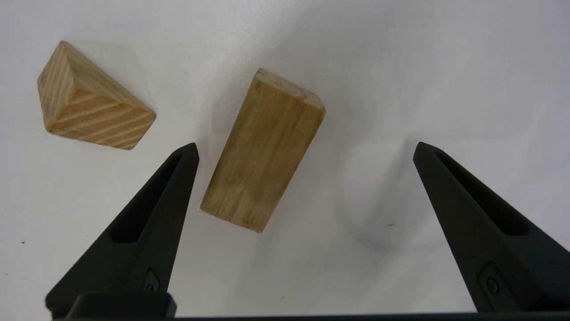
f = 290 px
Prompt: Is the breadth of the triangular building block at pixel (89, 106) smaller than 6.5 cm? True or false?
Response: True

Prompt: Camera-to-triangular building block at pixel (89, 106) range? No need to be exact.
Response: 11 cm

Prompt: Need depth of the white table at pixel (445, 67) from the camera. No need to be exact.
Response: 13 cm

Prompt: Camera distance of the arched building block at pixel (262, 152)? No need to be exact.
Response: 11 cm

